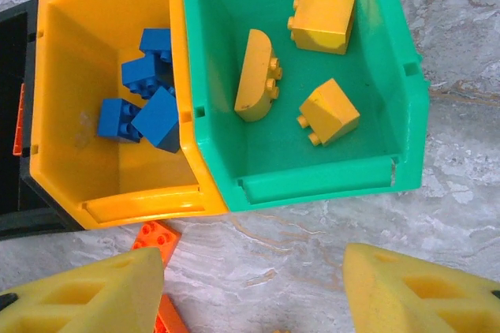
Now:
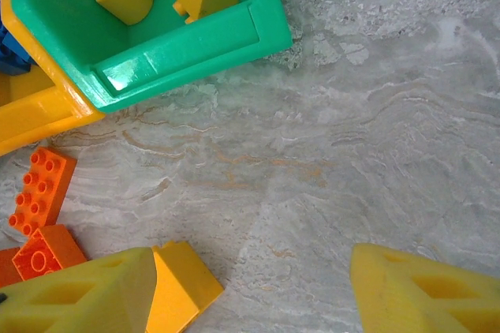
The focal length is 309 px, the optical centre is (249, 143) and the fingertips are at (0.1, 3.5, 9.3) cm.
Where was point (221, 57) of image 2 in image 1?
[354, 191]
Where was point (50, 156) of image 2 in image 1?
[161, 230]
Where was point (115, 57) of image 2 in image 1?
[260, 175]
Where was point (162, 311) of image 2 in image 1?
out of view
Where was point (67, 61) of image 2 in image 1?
[222, 176]
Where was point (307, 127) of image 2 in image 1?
[411, 249]
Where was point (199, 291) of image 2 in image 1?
out of view
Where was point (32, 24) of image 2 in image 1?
[208, 152]
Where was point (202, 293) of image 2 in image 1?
out of view
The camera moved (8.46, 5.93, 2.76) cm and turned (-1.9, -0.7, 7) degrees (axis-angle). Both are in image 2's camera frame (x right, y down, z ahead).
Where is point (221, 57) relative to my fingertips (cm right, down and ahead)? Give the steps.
Match in image 1: (354, 191)
Lens distortion: small
With the camera's turn undone = (354, 191) rotated by (1.9, 0.7, -7) degrees = (362, 167)
Disparity in x = 362 - 221 = 141 px
Pixels from centre = 362 - 249 = 113 px
Depth = (focal length * move right - pixels from centre * move ahead) / disparity = (309 * 8.46 - 113 * 2.76) / 141 = (2614.14 - 311.88) / 141 = 2302.26 / 141 = 16.3 cm
Right of the camera = (x - centre x) * depth / focal length = (221 - 249) * 16.3 / 309 = -1.5 cm
Down from the camera = (y - centre y) * depth / focal length = (57 - 143) * 16.3 / 309 = -4.5 cm
Offset = (right, down, depth) - fingertips = (-1.5, -4.5, 16.3) - (0.1, 3.5, 9.3) = (-1.6, -8.0, 7.0) cm
Between the fingers? no
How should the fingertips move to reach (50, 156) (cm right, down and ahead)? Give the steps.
Match in image 1: (161, 230)
Lens distortion: small
With the camera's turn undone = (161, 230) rotated by (1.9, 0.7, -7) degrees = (176, 228)
Disparity in x = 176 - 50 = 126 px
Pixels from centre = 176 - 249 = -73 px
Depth = (focal length * move right - pixels from centre * move ahead) / disparity = (309 * 8.46 - (-73) * 2.76) / 126 = (2614.14 - (-201.48)) / 126 = 2815.62 / 126 = 22.3 cm
Right of the camera = (x - centre x) * depth / focal length = (50 - 249) * 22.3 / 309 = -14.4 cm
Down from the camera = (y - centre y) * depth / focal length = (156 - 143) * 22.3 / 309 = 0.9 cm
Offset = (right, down, depth) - fingertips = (-14.4, 0.9, 22.3) - (0.1, 3.5, 9.3) = (-14.5, -2.6, 13.0) cm
Between the fingers? no
